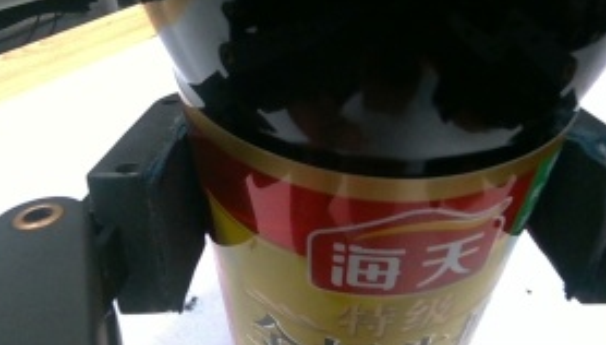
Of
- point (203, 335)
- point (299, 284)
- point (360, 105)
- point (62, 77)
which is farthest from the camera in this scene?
point (62, 77)

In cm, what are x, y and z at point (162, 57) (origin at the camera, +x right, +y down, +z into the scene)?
(-9.7, -8.0, 33.1)

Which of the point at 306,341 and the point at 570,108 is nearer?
the point at 570,108

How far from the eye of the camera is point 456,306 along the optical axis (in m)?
0.081

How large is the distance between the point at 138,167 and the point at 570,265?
7.7 centimetres

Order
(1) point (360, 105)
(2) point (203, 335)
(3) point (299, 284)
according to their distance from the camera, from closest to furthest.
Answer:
(1) point (360, 105) → (3) point (299, 284) → (2) point (203, 335)

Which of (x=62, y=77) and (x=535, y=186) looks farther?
(x=62, y=77)

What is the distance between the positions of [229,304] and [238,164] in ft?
0.137

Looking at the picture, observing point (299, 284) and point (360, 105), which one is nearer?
point (360, 105)

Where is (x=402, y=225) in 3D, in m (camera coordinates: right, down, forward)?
(0.014, 0.007, 0.065)

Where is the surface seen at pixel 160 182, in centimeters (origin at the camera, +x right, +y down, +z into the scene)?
(-2.3, 0.2, 7.8)

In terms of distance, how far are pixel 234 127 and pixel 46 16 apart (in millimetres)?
2089

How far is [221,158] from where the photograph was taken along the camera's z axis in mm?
70

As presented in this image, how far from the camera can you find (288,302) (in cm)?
8.1

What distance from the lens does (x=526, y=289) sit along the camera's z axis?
19.1 centimetres

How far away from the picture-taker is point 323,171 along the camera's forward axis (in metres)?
0.061

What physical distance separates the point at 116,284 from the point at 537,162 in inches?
2.64

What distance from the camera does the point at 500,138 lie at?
2.29 inches

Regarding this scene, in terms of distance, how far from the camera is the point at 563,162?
0.277 ft

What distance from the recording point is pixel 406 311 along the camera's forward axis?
7.7 cm

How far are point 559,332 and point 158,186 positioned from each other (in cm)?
16.8

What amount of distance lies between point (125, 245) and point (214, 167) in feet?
0.068

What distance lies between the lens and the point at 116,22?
410 mm
